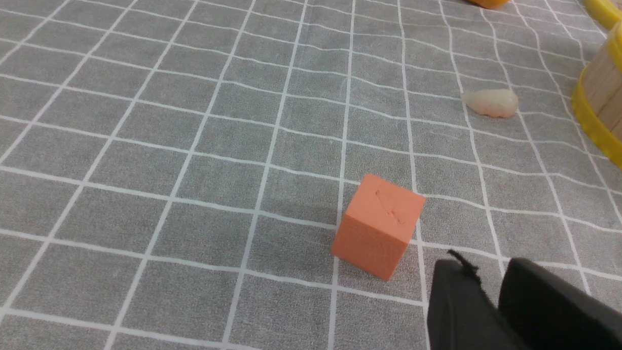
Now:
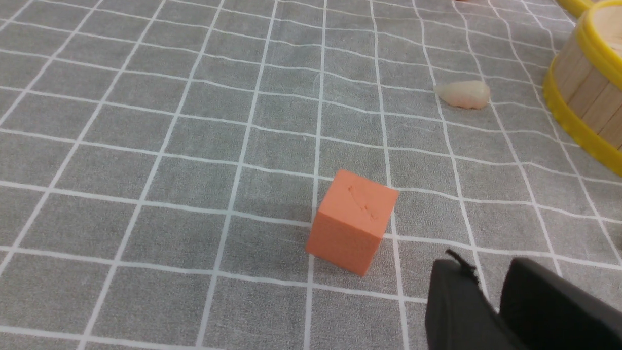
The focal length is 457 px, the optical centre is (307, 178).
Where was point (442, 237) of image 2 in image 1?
[468, 245]
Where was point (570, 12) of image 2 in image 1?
[601, 23]
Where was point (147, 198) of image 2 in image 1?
[177, 194]
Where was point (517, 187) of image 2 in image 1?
[544, 198]
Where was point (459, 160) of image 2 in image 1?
[485, 168]
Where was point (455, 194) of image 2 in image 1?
[481, 202]
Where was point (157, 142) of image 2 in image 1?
[188, 141]
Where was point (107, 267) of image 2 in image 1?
[138, 260]
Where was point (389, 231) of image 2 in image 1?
[414, 237]
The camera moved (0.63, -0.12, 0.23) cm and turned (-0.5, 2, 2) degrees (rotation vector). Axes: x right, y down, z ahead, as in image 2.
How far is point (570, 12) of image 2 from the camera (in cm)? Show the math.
Match in image 1: (601, 23)
Lens distortion: small
Corrected for the turn = (601, 23) rotated by (0.5, -2, -2) degrees = (574, 12)
Parallax in x = 574 - 570 = 4 px, too small to triangulate
Depth ≈ 56.1 cm
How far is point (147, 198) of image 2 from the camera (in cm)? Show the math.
Match in image 1: (177, 194)
Lens distortion: small
Corrected for the turn = (177, 194) rotated by (0.5, -2, -2) degrees = (160, 195)
Parallax in x = 160 - 147 = 13 px
Pixels from centre = 160 - 307 = -147 px
Depth = (focal length * move right - pixels from centre * move ahead) / parallax = (457 * 0.63 - (-147) * 0.23) / 13 = (287.91 - (-33.81)) / 13 = 321.72 / 13 = 24.7 cm
